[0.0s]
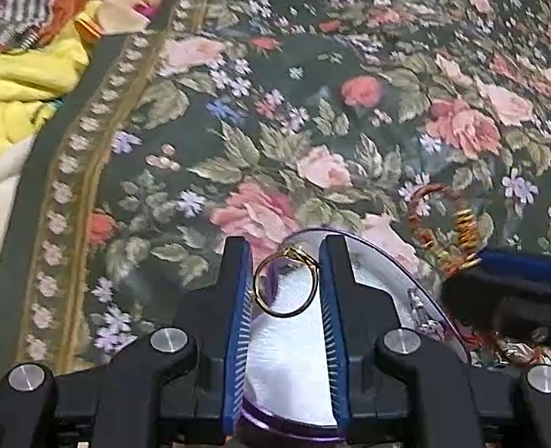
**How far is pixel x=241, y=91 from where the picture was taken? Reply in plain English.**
The distance from the camera to pixel x=241, y=91 is 31.5 centimetres.

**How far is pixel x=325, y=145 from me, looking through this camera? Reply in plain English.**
The camera sees pixel x=325, y=145 at a depth of 30.3 centimetres.

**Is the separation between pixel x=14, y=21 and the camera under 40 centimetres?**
No.

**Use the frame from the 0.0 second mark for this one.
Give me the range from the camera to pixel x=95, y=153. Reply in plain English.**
Pixel x=95, y=153 appears at a camera distance of 26.7 centimetres.

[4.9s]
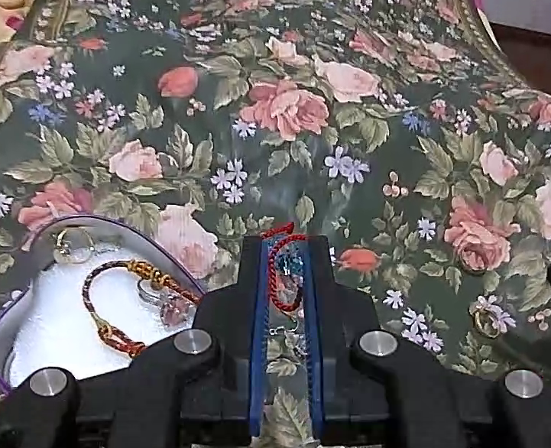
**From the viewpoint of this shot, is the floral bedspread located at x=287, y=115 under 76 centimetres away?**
Yes.

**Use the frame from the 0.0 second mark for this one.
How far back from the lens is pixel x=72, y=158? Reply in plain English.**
From the lens, pixel x=72, y=158 is about 26.5 centimetres away.

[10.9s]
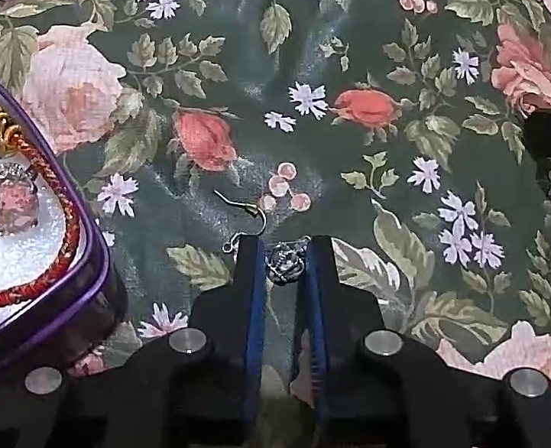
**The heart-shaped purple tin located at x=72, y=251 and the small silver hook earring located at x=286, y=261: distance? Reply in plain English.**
distance from the heart-shaped purple tin located at x=72, y=251 to the small silver hook earring located at x=286, y=261 is roughly 6.0 centimetres

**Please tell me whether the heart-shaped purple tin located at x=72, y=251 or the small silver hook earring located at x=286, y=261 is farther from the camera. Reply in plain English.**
Between the heart-shaped purple tin located at x=72, y=251 and the small silver hook earring located at x=286, y=261, the greater distance from the camera belongs to the small silver hook earring.

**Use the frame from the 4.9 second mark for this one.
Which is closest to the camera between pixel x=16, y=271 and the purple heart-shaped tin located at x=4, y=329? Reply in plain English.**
Between pixel x=16, y=271 and the purple heart-shaped tin located at x=4, y=329, the one more in the foreground is the purple heart-shaped tin located at x=4, y=329.

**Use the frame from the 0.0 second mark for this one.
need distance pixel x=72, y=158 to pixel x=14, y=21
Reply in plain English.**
The straight-line distance between pixel x=72, y=158 and pixel x=14, y=21 is 60.1 centimetres.

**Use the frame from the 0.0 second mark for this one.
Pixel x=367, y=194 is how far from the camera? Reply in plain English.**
The z-distance from the camera to pixel x=367, y=194 is 28.5 centimetres.

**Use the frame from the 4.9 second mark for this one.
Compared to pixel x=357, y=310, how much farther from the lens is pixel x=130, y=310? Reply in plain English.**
Relative to pixel x=357, y=310, pixel x=130, y=310 is further back by 10.6 centimetres.

